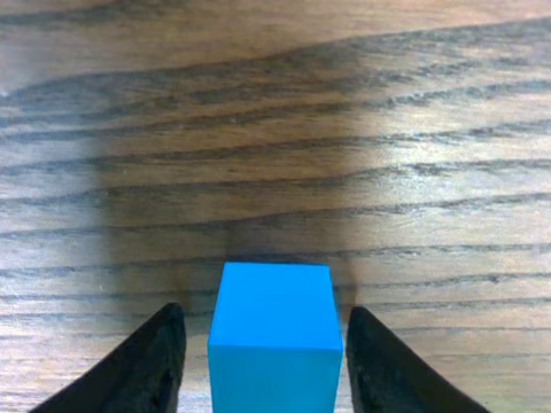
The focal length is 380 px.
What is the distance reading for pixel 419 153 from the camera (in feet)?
0.260

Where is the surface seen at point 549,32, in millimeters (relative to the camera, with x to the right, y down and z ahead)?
(50, -31, 69)

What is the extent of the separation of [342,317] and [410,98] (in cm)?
5.7

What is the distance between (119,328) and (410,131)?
3.48 inches

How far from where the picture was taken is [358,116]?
0.249 ft

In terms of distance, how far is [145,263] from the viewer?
0.299 ft

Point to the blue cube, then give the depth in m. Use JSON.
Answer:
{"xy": [274, 333], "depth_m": 0.072}

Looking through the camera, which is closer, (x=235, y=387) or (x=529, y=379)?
(x=235, y=387)

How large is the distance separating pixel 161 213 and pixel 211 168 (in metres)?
0.017

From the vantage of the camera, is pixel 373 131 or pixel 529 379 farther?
pixel 529 379

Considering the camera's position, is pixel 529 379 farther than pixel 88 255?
Yes

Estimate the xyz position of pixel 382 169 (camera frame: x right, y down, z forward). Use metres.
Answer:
(0.023, -0.008, 0.081)

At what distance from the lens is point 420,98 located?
2.92 inches

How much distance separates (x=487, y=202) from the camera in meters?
0.084

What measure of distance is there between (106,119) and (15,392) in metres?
0.096

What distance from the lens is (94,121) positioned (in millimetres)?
76

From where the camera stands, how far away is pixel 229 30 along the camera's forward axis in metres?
0.069

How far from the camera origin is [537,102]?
0.246 feet
